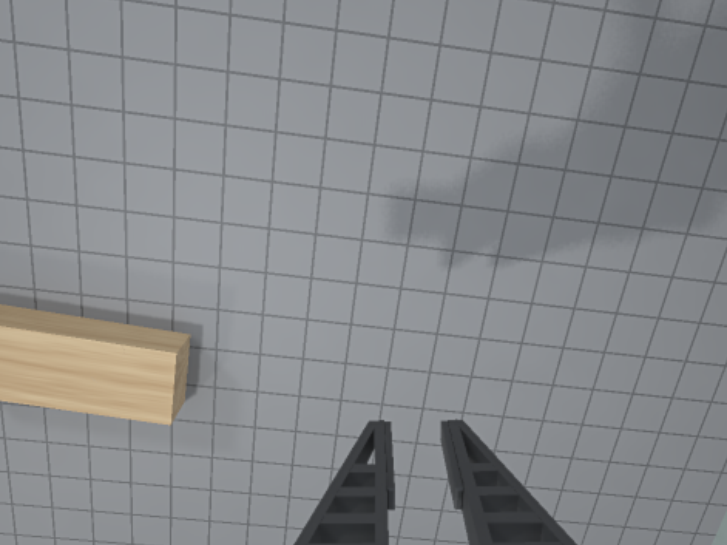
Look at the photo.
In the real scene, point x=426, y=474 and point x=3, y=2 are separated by 252 millimetres, point to point.
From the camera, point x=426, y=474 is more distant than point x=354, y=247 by 35 millimetres.
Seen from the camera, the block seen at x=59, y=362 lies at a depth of 190 millimetres.
